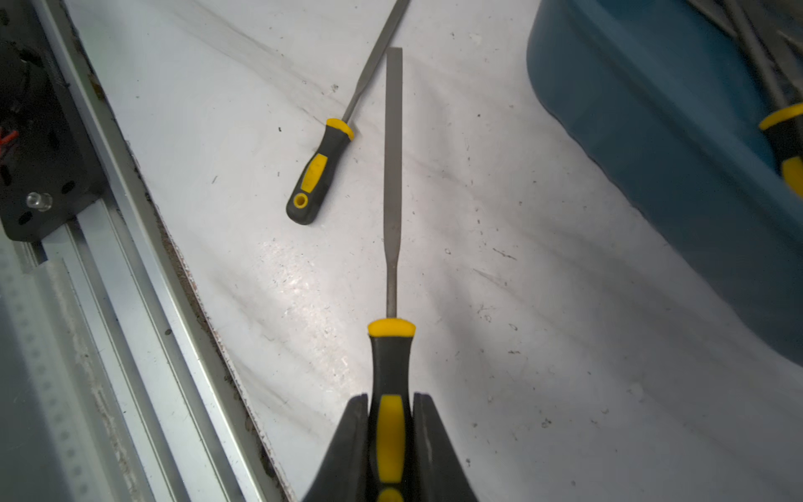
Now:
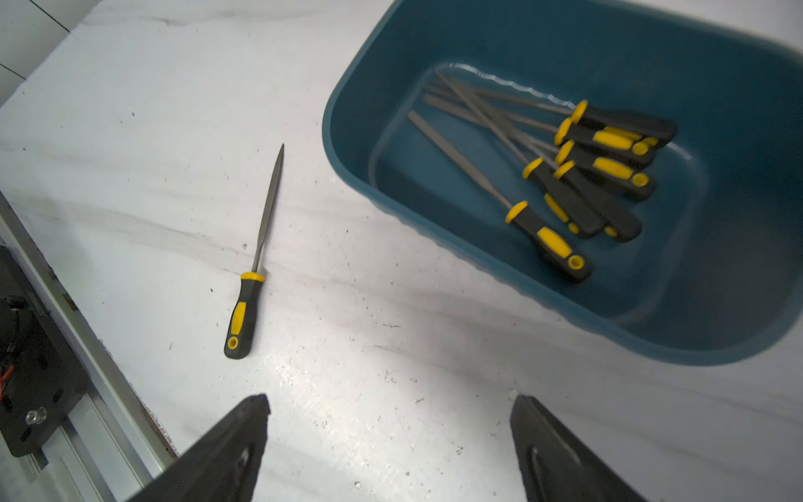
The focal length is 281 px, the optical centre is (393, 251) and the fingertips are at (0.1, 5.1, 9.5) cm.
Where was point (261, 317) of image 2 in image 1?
[337, 184]
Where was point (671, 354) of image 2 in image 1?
out of view
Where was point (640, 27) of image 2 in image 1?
out of view
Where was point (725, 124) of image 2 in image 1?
out of view
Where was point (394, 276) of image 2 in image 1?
[525, 195]
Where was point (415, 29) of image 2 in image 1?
out of view
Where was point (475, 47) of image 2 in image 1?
out of view
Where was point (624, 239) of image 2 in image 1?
out of view
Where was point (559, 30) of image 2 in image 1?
out of view
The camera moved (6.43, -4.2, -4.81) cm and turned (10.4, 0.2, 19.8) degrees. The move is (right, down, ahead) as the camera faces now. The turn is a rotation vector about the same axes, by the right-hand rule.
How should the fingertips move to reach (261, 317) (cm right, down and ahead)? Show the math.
Same point in image 1: (337, 184)
Lens distortion: small
Without the rotation = (337, 184) rotated by (-10.4, -0.2, -19.8) degrees = (327, 258)
Parallax in x = 327 − 261 = 66 px
Pixels from centre = 327 − 393 = -66 px
Depth = (focal length × move right − pixels from centre × move ahead) / parallax = (281 × 6.43 − (-66) × (-4.81)) / 66 = (1806.83 − 317.46) / 66 = 1489.37 / 66 = 22.6 cm
Right of the camera ≈ -10.6 cm
Down from the camera ≈ 5.0 cm
Offset = (right, down, depth) − fingertips = (-10.6, 5.0, 22.6) − (0.1, 5.1, 9.5) = (-10.7, -0.1, 13.1) cm
Between the fingers? no
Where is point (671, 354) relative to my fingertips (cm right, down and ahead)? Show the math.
Same point in image 1: out of view, so can't triangulate
Depth ≈ 11.9 cm
Right of the camera ≈ 11.9 cm
Down from the camera ≈ 4.1 cm
Offset = (right, down, depth) − fingertips = (11.9, 4.1, 11.9) − (0.1, 5.1, 9.5) = (11.8, -1.0, 2.4) cm
Between the fingers? no
